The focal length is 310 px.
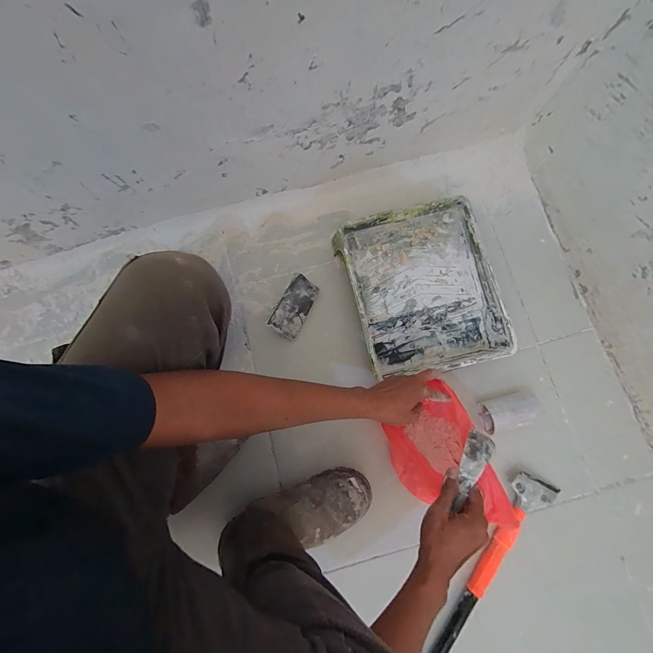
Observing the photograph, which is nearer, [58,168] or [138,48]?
[138,48]

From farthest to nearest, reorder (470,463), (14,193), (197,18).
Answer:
1. (14,193)
2. (470,463)
3. (197,18)

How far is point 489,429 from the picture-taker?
2.011 ft

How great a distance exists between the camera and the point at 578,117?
0.58m

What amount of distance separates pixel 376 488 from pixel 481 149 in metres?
0.81

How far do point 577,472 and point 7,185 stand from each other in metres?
1.17

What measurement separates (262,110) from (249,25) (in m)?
0.12

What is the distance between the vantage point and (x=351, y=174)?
2.296 ft

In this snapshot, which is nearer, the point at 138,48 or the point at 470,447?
the point at 138,48

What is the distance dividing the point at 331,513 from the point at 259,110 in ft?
2.27

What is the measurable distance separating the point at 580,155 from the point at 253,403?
764mm

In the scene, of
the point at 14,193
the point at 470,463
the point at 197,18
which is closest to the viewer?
the point at 197,18

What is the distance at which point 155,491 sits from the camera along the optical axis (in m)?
0.41

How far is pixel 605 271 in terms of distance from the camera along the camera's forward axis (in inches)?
24.24

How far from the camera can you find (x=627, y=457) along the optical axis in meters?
0.62

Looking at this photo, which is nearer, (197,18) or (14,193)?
(197,18)

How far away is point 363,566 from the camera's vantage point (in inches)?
23.20

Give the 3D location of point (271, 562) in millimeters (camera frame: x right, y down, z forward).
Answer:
(-69, 294, 383)

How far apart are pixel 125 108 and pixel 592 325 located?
94.5cm

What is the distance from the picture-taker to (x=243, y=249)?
71.0 cm

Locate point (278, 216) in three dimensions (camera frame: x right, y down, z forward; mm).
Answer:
(-112, -255, 714)

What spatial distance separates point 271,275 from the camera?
69.4 centimetres

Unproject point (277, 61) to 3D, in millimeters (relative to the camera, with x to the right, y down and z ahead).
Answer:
(-70, -374, 433)
